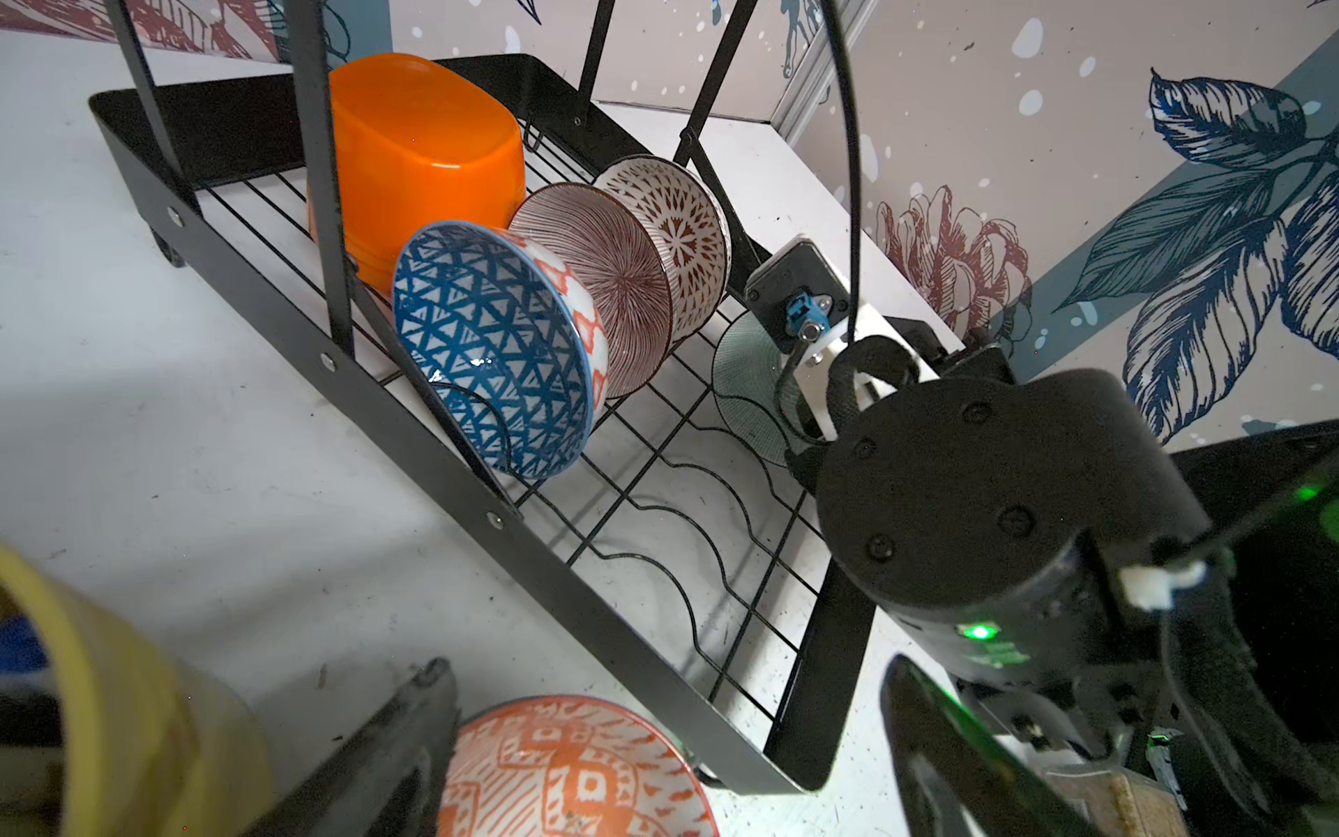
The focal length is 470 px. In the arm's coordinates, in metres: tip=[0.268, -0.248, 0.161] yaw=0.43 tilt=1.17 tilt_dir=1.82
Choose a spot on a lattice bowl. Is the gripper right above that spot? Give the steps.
Lattice bowl: pixel (681, 232)
Spot straight below the gripper: (562, 731)
Gap right in the image: about 0.035 m
Gap up in the image: about 0.245 m
Image right, in the arm's axes = (cos(yaw), sin(yaw)) = (cos(0.43), sin(0.43)) = (0.909, 0.417)
Image up, in the arm's axes = (-sin(yaw), cos(yaw)) = (-0.417, 0.909)
Move = gap right * image right + gap up * image up = 0.035 * (0.909, 0.417) + 0.245 * (-0.417, 0.909) = (-0.070, 0.237) m
Goal = tip + move = (0.268, -0.248) + (-0.070, 0.237) = (0.198, -0.011) m
Length of the move = sqrt((-0.070)^2 + 0.237^2) = 0.247 m
Lined up (within 0.02 m)? 0.247 >= 0.02, so no
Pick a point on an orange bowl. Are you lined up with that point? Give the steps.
Orange bowl: pixel (427, 159)
Spot straight below the gripper: (562, 731)
Gap right in the image: about -0.101 m
Gap up in the image: about 0.205 m
Image right, in the arm's axes = (cos(yaw), sin(yaw)) = (cos(0.43), sin(0.43)) = (0.909, 0.417)
Image up, in the arm's axes = (-sin(yaw), cos(yaw)) = (-0.417, 0.909)
Move = gap right * image right + gap up * image up = -0.101 * (0.909, 0.417) + 0.205 * (-0.417, 0.909) = (-0.177, 0.144) m
Goal = tip + move = (0.268, -0.248) + (-0.177, 0.144) = (0.091, -0.104) m
Length of the move = sqrt((-0.177)^2 + 0.144^2) = 0.228 m
Lined up (within 0.02 m)? 0.228 >= 0.02, so no
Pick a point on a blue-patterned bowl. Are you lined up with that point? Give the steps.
Blue-patterned bowl: pixel (492, 347)
Spot straight below the gripper: (562, 731)
Gap right in the image: about -0.055 m
Gap up in the image: about 0.170 m
Image right, in the arm's axes = (cos(yaw), sin(yaw)) = (cos(0.43), sin(0.43)) = (0.909, 0.417)
Image up, in the arm's axes = (-sin(yaw), cos(yaw)) = (-0.417, 0.909)
Move = gap right * image right + gap up * image up = -0.055 * (0.909, 0.417) + 0.170 * (-0.417, 0.909) = (-0.121, 0.132) m
Goal = tip + move = (0.268, -0.248) + (-0.121, 0.132) = (0.147, -0.116) m
Length of the move = sqrt((-0.121)^2 + 0.132^2) = 0.179 m
Lined up (within 0.02 m)? 0.179 >= 0.02, so no
